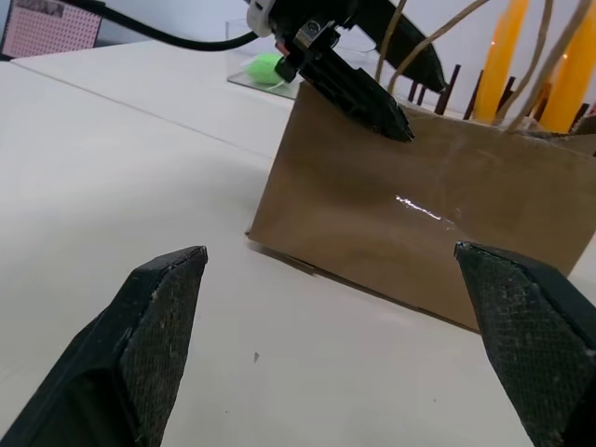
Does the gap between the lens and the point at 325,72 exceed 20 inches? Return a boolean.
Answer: false
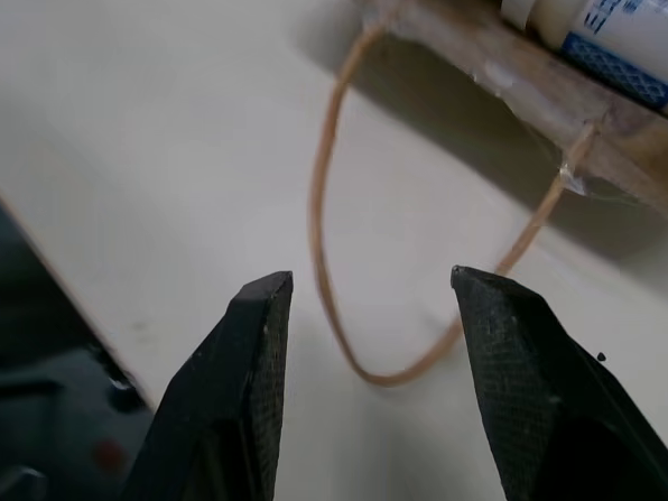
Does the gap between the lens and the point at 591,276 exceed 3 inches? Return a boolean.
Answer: true
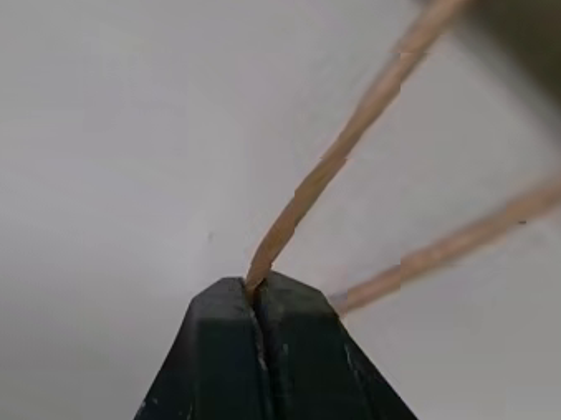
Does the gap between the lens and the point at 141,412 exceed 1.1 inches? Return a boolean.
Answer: true
